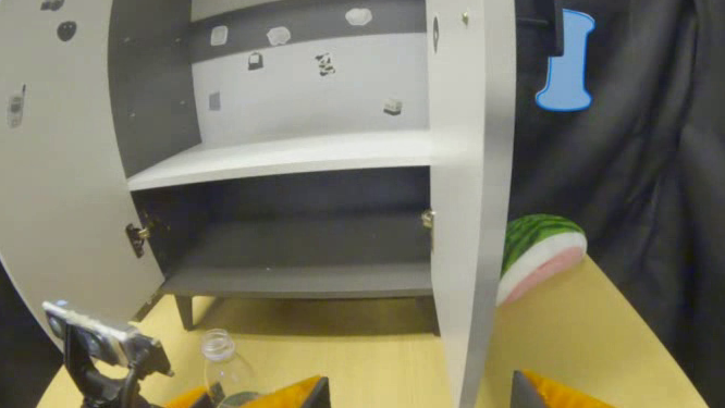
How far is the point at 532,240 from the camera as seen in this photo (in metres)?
0.53

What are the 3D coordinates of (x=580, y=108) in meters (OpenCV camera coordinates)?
(0.488, -0.268, 0.659)

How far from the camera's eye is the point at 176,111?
0.60 meters

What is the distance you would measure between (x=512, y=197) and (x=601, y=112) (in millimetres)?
331

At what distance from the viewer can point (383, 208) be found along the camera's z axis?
0.76m

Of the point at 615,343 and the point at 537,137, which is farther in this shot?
the point at 537,137

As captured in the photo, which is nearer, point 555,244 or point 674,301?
point 555,244

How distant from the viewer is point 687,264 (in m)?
0.63

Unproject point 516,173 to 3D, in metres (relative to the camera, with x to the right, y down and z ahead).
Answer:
(0.353, -0.087, 0.748)

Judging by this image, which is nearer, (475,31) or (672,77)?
(475,31)

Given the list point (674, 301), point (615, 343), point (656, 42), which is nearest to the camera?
point (615, 343)

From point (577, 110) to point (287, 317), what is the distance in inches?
31.85

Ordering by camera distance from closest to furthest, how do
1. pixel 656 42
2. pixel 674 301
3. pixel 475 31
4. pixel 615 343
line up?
pixel 475 31, pixel 615 343, pixel 656 42, pixel 674 301

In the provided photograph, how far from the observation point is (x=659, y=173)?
66.8 cm

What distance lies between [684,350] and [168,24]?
1615 millimetres

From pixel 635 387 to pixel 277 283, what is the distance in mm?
608

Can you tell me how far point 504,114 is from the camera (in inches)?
5.96

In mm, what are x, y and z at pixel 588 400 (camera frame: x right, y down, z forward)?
(82, 83, 89)

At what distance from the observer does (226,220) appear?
777 millimetres

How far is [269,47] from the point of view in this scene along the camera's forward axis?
0.62 meters

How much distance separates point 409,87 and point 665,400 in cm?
76.6

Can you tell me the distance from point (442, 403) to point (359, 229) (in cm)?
40.0

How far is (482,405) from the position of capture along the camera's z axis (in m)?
0.38
